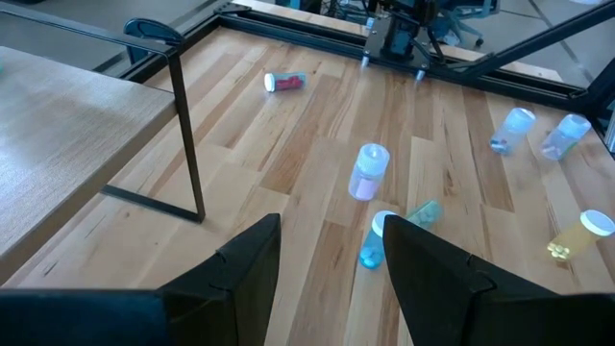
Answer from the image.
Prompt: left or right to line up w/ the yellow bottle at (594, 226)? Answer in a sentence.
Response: With the gripper as reference, the yellow bottle at (594, 226) sits to the right.

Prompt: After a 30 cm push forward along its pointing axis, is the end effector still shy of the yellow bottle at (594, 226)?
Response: no

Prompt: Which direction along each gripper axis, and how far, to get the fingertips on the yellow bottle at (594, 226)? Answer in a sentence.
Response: You'd move 26.3 cm to the right, 9.2 cm down and 16.6 cm forward.

